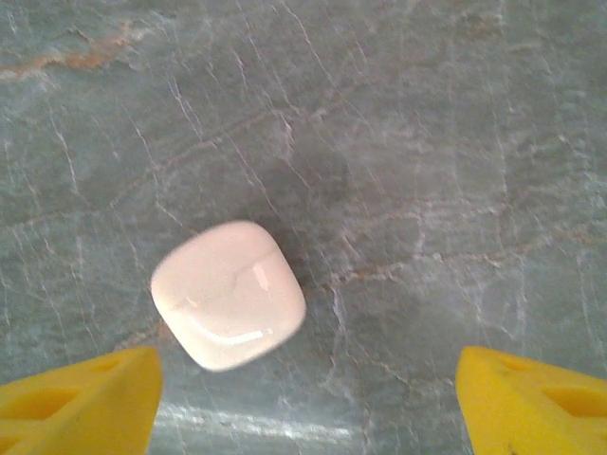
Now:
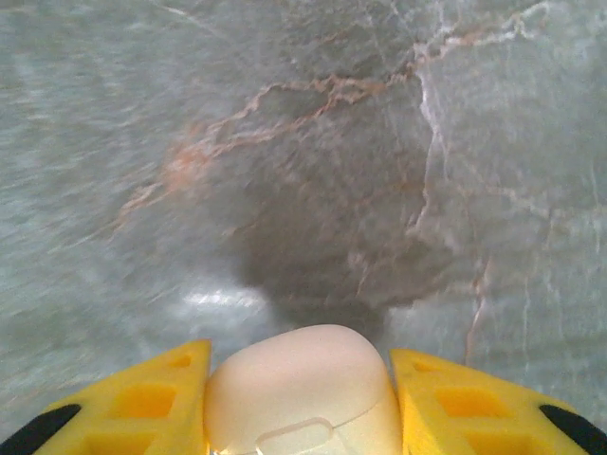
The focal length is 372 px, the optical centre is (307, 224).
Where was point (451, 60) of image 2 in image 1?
[352, 284]
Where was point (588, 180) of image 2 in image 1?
[429, 363]
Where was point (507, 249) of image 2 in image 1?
[384, 403]
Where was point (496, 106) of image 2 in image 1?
[376, 313]
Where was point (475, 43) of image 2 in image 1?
[365, 277]
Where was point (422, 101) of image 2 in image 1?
[334, 304]
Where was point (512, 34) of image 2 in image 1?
[384, 276]
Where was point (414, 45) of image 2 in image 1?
[331, 273]
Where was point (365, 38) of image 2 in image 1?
[304, 265]
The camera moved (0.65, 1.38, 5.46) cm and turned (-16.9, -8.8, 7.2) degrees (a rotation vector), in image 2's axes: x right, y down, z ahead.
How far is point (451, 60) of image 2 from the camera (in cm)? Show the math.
In image 1: (352, 284)
Lens distortion: small
Corrected for the turn = (352, 284) rotated by (16.9, 8.8, -7.2) degrees = (412, 164)
Shift in y = 164 - 60 = 104 px
Pixels from centre = 164 - 224 = -60 px
Depth = (focal length × move down - pixels from centre × move ahead) / shift = (372 × 1.38 - (-60) × 5.46) / 104 = (513.36 - (-327.6)) / 104 = 840.96 / 104 = 8.1 cm
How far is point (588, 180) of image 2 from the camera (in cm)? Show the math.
In image 1: (429, 363)
Lens distortion: small
Corrected for the turn = (429, 363) rotated by (16.9, 8.8, -7.2) degrees = (497, 233)
Shift in x = 497 - 588 = -91 px
Pixels from centre = 497 - 307 = 190 px
Depth = (focal length × move right - pixels from centre × move ahead) / shift = (372 × 0.65 - 190 × 5.46) / (-91) = (241.8 - 1037.4) / (-91) = -795.6 / (-91) = 8.7 cm
